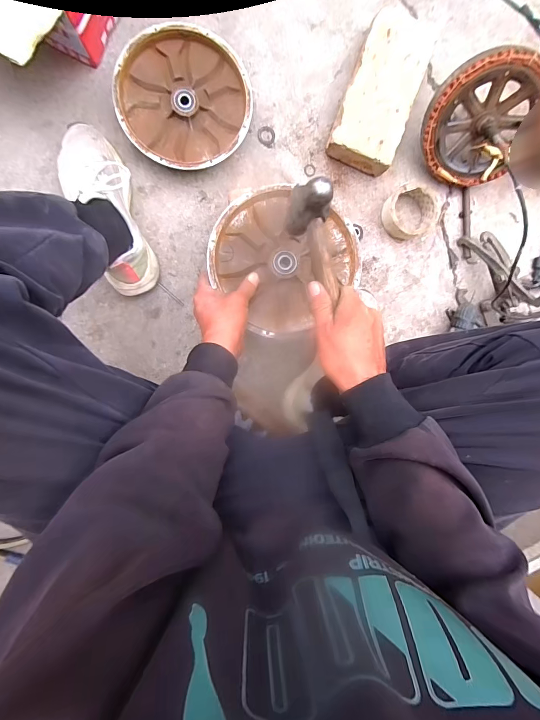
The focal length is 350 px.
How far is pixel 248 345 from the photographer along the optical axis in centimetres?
65.9

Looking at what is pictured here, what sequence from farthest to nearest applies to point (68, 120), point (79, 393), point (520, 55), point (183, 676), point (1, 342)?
point (68, 120) > point (520, 55) > point (79, 393) > point (1, 342) > point (183, 676)

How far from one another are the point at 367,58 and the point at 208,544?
2.450 feet

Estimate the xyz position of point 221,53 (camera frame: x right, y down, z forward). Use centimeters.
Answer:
(-8.1, -50.6, 58.3)

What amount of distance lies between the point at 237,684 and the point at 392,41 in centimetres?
83.9

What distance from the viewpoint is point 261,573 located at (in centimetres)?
27.5

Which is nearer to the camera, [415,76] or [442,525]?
[442,525]

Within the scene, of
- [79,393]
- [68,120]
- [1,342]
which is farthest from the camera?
[68,120]

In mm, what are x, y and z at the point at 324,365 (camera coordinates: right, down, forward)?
(57, 5, 364)

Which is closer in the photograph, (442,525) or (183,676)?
(183,676)

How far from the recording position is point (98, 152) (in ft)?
1.828

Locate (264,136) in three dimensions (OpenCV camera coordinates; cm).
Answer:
(-1.0, -39.7, 62.8)

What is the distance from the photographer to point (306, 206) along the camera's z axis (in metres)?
0.366

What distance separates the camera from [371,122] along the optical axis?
1.964 feet

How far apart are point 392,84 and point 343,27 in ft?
0.490

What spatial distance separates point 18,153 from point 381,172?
621 millimetres

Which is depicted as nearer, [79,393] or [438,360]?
[79,393]

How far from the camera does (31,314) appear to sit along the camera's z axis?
10.82 inches

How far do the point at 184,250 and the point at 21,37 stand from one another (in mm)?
331

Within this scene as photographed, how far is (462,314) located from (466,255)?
0.122 metres

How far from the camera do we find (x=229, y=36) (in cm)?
60.7

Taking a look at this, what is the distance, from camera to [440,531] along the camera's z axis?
30.5 centimetres

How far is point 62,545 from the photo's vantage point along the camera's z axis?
24.2cm
